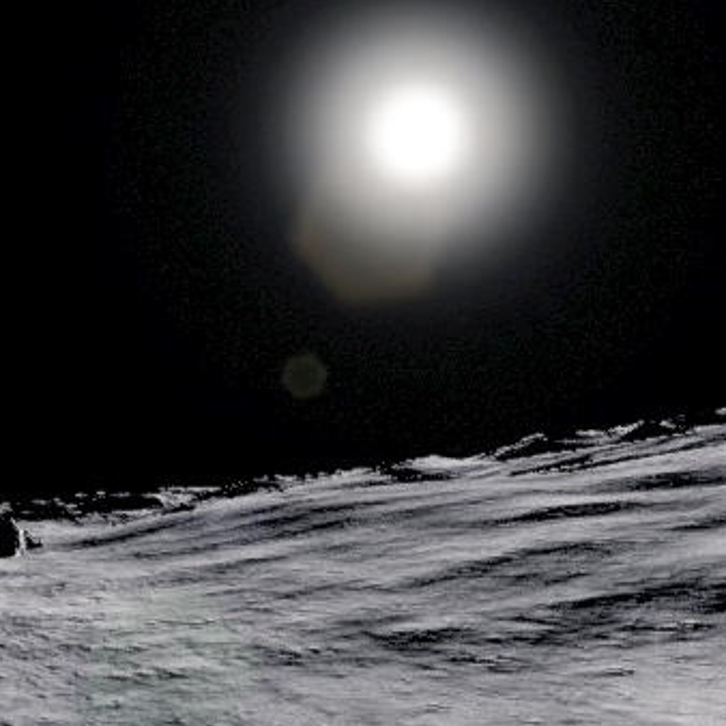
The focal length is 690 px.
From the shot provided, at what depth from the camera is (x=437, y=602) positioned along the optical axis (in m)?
38.0

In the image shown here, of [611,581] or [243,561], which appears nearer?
[611,581]

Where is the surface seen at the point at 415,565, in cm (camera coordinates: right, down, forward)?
(358, 1528, 4972)

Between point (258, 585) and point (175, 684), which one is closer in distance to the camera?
point (175, 684)

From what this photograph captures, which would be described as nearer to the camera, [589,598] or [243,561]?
[589,598]

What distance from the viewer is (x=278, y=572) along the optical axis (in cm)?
5674

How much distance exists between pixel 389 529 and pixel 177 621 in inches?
1482

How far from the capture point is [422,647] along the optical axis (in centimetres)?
2984

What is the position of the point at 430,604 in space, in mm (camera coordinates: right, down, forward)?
(3574, 13768, 37676)

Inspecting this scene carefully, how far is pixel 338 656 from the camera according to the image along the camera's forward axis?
29.4 m

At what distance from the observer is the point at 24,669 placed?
30517 mm

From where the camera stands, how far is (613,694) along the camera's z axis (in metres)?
22.3

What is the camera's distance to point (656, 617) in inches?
1198

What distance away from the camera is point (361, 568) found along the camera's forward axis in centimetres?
5248

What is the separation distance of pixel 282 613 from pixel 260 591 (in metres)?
9.08

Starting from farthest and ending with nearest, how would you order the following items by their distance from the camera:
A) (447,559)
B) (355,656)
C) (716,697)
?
(447,559), (355,656), (716,697)

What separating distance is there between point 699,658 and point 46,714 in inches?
970

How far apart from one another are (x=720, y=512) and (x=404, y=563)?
2478 centimetres

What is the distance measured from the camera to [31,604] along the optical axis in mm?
49439

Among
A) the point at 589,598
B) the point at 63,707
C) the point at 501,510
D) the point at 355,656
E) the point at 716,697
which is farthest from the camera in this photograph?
the point at 501,510

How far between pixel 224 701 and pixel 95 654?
472 inches

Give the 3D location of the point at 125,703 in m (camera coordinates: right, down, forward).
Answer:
(-9.62, 13.91, 25.33)

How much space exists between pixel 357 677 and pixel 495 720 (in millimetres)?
7018
